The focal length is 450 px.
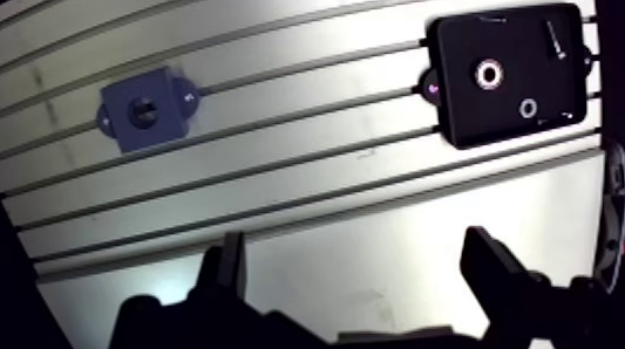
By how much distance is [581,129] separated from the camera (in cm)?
52.0

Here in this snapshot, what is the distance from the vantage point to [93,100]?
450mm

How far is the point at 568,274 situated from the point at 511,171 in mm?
226

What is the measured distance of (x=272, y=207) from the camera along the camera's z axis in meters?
0.52

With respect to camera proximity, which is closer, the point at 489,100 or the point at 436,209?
the point at 489,100

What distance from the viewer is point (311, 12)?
1.448 ft

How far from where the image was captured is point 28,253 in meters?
0.51

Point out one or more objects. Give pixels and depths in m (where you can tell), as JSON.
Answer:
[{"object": "black rectangular tray", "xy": [473, 122], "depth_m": 0.498}, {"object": "smaller ring", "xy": [528, 108]}, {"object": "silvery ring-shaped bearing", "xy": [487, 74]}]

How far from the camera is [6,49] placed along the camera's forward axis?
16.30 inches

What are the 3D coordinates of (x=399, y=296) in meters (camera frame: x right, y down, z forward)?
(0.116, 0.160, 0.570)

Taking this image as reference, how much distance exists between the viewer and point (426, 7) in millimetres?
450

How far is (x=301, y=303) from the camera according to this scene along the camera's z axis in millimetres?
564

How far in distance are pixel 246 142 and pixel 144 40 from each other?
0.16 meters

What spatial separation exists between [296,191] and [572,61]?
1.256ft

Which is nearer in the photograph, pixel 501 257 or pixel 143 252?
pixel 501 257

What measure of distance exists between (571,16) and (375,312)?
1.495 ft

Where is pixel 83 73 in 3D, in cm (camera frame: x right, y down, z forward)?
(-24.7, -11.3, 43.7)
